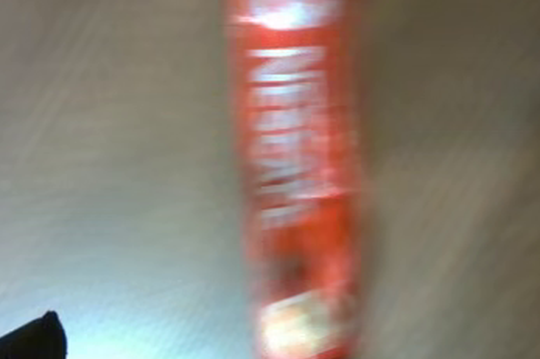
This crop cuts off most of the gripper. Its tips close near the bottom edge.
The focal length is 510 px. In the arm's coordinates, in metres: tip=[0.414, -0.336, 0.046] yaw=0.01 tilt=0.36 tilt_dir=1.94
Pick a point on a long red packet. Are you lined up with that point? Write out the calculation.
Long red packet: at (287, 177)
Spot straight below the gripper: (328, 270)
Offset right in the image ~ -0.012 m
Offset up in the image ~ 0.025 m
Image right, in the arm's axes = (cos(yaw), sin(yaw)) = (cos(0.01), sin(0.01)) = (1.000, 0.010)
Image up, in the arm's axes = (-sin(yaw), cos(yaw)) = (-0.010, 1.000)
Move = offset right * image right + offset up * image up = -0.012 * (1.000, 0.010) + 0.025 * (-0.010, 1.000) = (-0.012, 0.025) m
Goal = tip + move = (0.414, -0.336) + (-0.012, 0.025) = (0.402, -0.311) m
Distance to move = sqrt((-0.012)**2 + 0.025**2) = 0.028 m
Lined up (within 0.02 m)? 0.028 >= 0.02, so no
